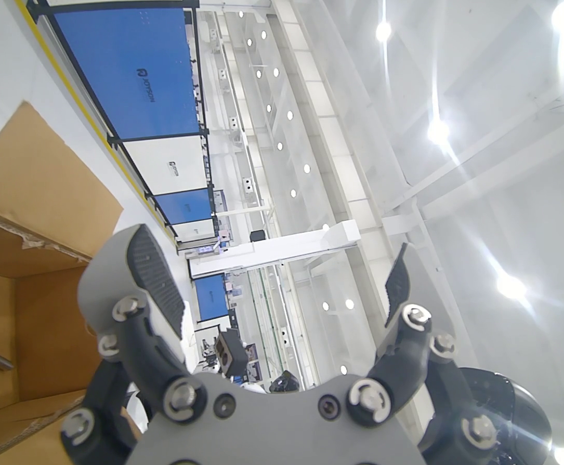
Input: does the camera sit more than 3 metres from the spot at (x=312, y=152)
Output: yes
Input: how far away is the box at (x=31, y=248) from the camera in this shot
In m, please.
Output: about 0.32 metres
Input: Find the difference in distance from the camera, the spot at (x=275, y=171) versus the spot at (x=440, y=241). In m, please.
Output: about 3.59 metres
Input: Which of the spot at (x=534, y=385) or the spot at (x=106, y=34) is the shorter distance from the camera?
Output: the spot at (x=106, y=34)
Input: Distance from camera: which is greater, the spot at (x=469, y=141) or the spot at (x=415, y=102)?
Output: the spot at (x=415, y=102)
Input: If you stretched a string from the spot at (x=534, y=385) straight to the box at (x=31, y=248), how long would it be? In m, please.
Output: about 5.40 metres
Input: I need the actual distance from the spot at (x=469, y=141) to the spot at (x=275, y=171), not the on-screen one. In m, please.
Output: about 5.28 metres
